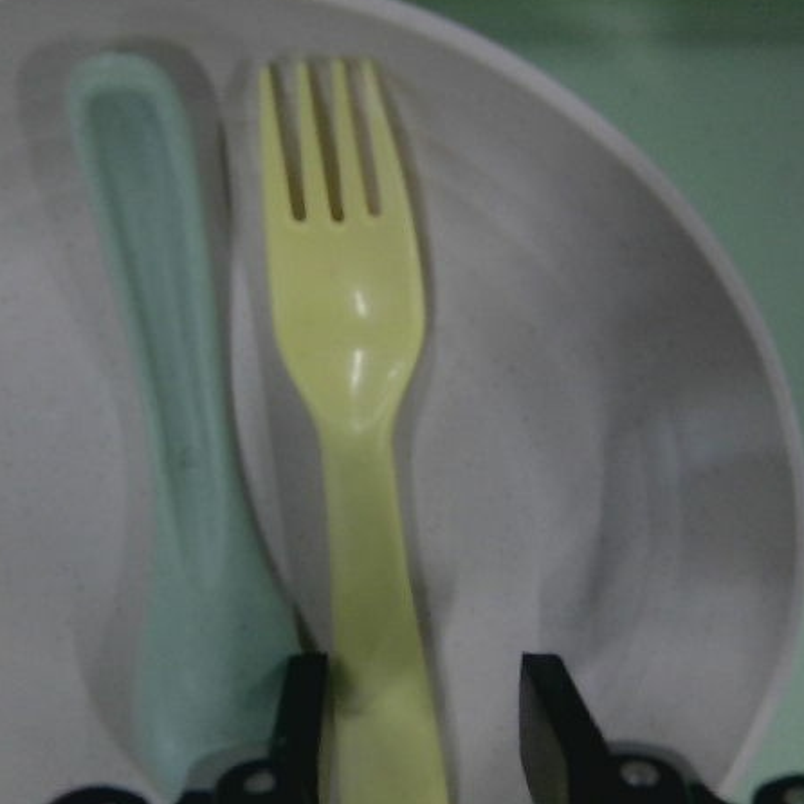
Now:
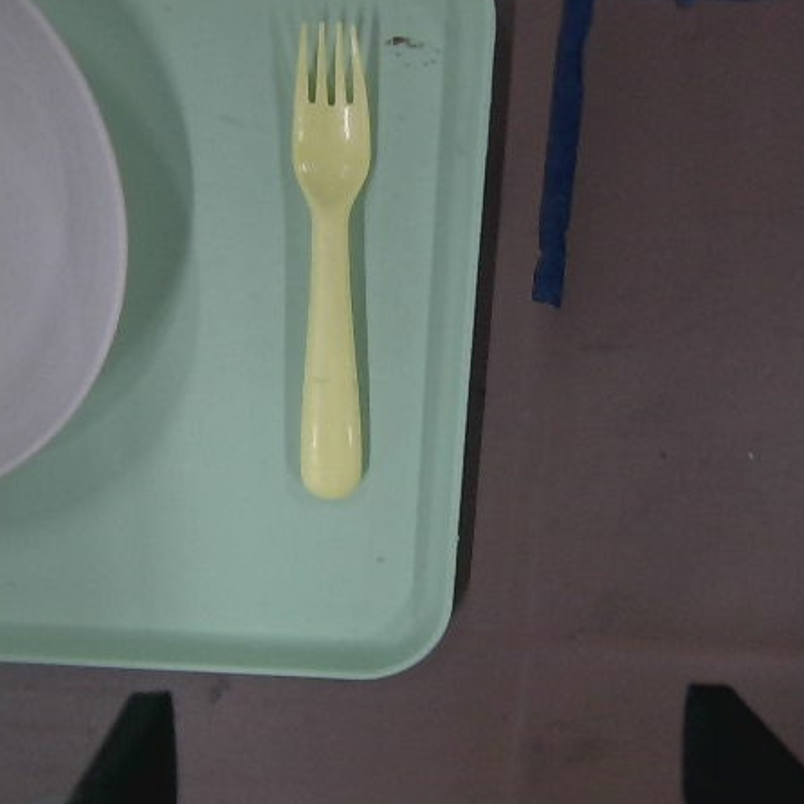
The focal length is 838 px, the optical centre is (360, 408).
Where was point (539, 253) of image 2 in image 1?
out of view
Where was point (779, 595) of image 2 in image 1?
out of view
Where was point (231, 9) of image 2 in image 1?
out of view
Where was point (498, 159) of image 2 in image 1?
out of view
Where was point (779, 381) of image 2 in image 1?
out of view
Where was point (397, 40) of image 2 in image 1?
out of view
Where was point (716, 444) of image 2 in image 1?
out of view
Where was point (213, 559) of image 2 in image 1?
out of view
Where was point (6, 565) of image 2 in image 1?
out of view
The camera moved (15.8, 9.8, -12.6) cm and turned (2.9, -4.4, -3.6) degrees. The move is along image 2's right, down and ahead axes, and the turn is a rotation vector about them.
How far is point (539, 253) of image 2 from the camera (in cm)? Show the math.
Same point in image 1: out of view, so can't triangulate
Depth by eye: about 28.4 cm
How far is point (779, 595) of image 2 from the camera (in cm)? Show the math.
Same point in image 1: out of view, so can't triangulate
Depth by eye: about 31.4 cm
